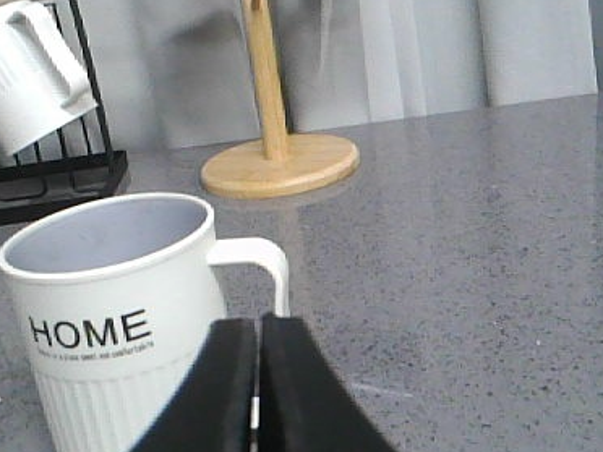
Could you work out the distance between the spot at pixel (x=109, y=360) and the spot at pixel (x=501, y=449)?
[1] 15 centimeters [2] 28 centimeters [3] 8 centimeters
1
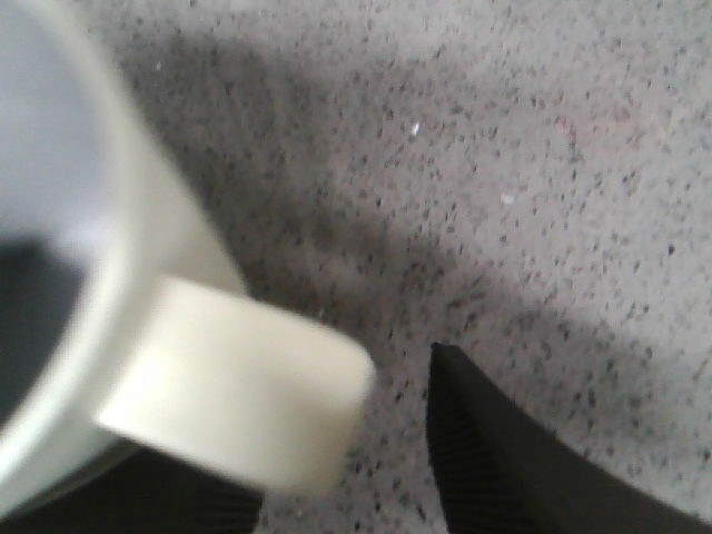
Could you work out the distance between the spot at pixel (x=309, y=23) and the spot at pixel (x=645, y=401)?
[1] 95 centimeters [2] 52 centimeters [3] 15 centimeters [4] 28 centimeters
3
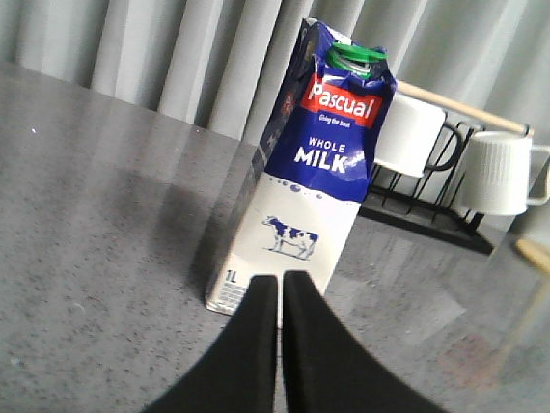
Could you work out the distance between the spot at pixel (x=298, y=224) and the spot at pixel (x=543, y=411)?
[1] 41 centimeters [2] 24 centimeters [3] 14 centimeters [4] 69 centimeters
2
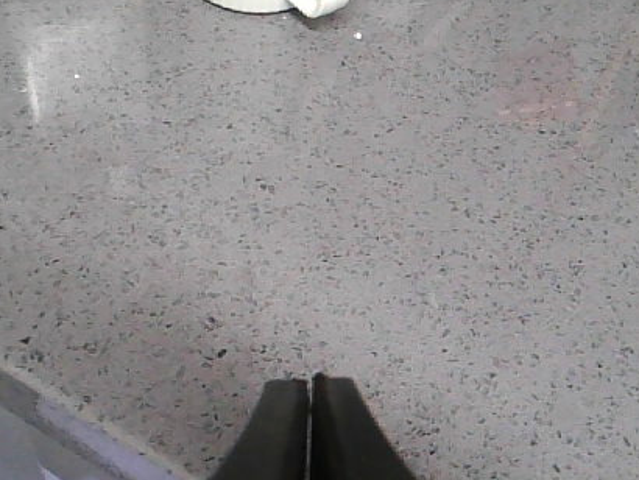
Could you work out the distance between the spot at pixel (x=153, y=435) and the spot at pixel (x=575, y=47)?
[1] 20 centimeters [2] 14 centimeters [3] 44 centimeters [4] 30 centimeters
4
